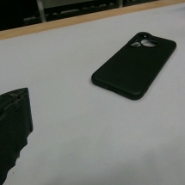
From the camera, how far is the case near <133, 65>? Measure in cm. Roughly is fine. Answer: 27
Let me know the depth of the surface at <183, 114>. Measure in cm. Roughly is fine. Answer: 21
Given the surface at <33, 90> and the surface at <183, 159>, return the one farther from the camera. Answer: surface at <33, 90>
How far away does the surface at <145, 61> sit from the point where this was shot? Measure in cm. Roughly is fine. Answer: 28
